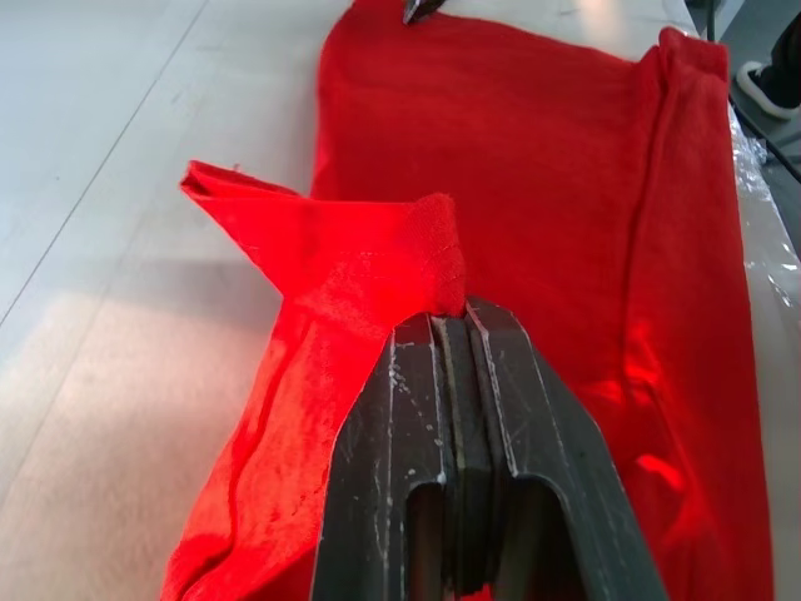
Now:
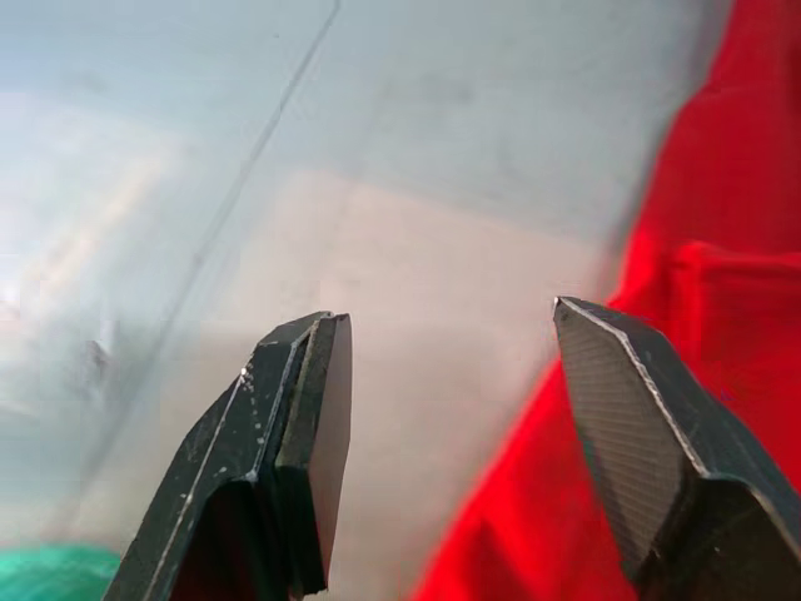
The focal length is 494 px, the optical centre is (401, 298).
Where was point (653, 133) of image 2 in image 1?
hidden
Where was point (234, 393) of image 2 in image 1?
on the gripper
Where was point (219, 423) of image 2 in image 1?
on the gripper
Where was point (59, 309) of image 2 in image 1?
out of view
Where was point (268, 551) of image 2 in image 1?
on the gripper
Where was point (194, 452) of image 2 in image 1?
on the gripper
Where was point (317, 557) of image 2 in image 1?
on the gripper
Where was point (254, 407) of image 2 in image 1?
on the gripper
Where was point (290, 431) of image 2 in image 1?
on the gripper
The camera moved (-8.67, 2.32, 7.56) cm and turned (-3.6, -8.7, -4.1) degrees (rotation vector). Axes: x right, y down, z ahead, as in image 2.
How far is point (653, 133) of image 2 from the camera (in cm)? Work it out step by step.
In image 1: hidden, so can't triangulate
Estimated depth ~ 15.8 cm
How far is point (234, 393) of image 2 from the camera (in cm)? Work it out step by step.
In image 1: it moves with the camera, so can't triangulate
Estimated depth ~ 6.7 cm
